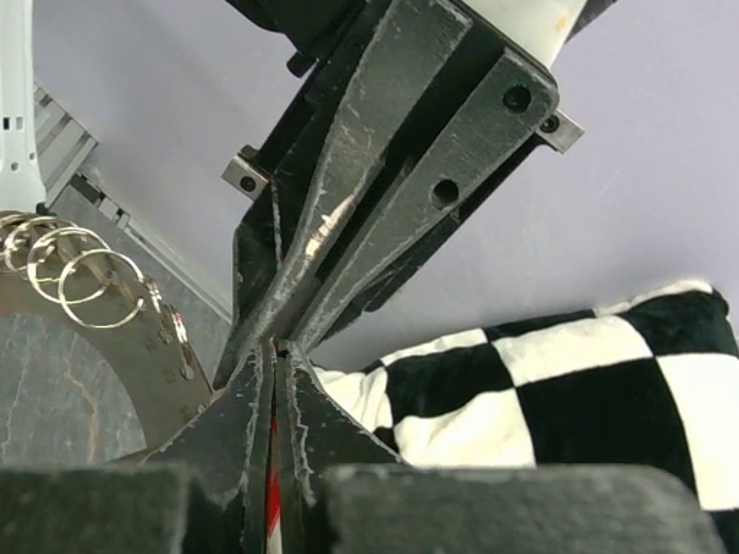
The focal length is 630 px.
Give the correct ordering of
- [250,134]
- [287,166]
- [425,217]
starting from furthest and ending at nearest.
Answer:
[250,134] → [287,166] → [425,217]

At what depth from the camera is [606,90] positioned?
0.664m

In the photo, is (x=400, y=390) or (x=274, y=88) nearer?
(x=274, y=88)

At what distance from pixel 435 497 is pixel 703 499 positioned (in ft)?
2.426

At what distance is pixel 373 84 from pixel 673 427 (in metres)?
0.630

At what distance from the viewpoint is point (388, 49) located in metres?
0.173

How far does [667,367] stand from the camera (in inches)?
28.01

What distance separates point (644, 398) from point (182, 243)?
57.5 centimetres

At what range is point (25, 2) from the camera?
379mm

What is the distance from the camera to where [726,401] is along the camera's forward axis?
70.0 cm

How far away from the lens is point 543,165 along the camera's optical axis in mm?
726

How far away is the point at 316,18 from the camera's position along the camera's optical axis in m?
0.264

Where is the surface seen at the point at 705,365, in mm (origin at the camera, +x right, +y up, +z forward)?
(353, -95, 716)

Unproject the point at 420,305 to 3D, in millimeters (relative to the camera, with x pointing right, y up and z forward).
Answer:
(67, -39, 878)

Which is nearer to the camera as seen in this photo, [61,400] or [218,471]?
[218,471]

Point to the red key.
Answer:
(272, 502)

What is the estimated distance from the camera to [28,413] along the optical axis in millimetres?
514

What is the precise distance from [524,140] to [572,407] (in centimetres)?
56.5
